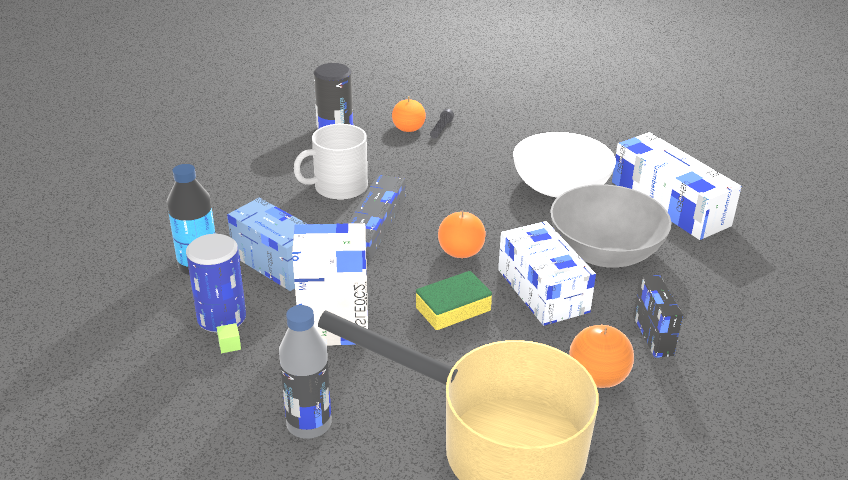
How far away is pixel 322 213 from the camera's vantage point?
150.8 cm

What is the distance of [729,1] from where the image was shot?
2.269m

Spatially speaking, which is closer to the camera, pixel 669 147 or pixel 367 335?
pixel 367 335

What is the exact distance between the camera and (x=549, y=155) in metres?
1.625

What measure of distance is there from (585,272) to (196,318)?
534mm

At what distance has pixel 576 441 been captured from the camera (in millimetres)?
1007

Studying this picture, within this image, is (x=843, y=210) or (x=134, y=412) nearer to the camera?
(x=134, y=412)

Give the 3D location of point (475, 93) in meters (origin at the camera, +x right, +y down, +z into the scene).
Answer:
(0.101, -0.288, 1.857)

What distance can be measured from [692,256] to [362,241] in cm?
54.1

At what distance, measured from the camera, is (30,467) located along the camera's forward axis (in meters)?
1.079

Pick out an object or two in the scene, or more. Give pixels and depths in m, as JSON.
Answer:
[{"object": "bottle", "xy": [305, 375], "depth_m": 1.061}]

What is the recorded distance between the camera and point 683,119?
1780 mm

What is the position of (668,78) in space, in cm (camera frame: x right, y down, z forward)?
(49.7, -32.8, 192.2)

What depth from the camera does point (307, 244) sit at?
1.175 meters

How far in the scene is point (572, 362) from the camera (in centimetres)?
109.9

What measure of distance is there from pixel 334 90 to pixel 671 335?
0.742 m

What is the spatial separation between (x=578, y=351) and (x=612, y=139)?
65.2 cm

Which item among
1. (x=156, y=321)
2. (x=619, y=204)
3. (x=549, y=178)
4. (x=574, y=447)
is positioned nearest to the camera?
(x=574, y=447)
